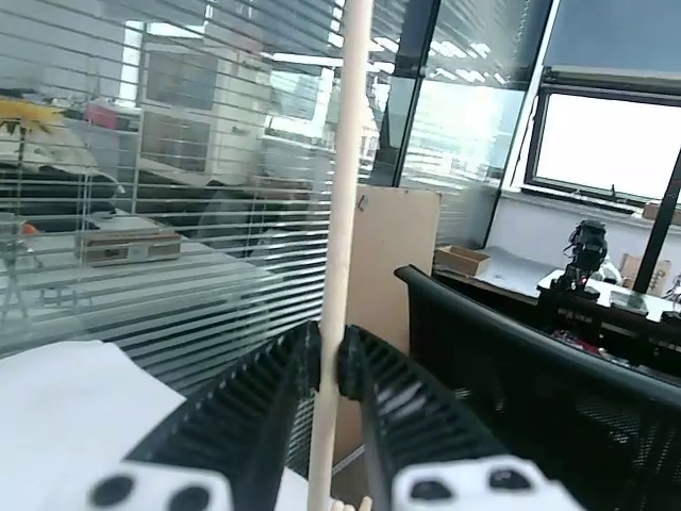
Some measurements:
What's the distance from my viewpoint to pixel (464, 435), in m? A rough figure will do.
roughly 0.09 m
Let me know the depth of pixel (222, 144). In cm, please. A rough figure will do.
roughly 80 cm
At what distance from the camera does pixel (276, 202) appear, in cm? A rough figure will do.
roughly 92 cm
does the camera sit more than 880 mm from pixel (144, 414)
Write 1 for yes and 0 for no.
0
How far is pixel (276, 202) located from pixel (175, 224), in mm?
roughly 215 mm
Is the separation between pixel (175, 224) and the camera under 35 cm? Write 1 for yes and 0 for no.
0
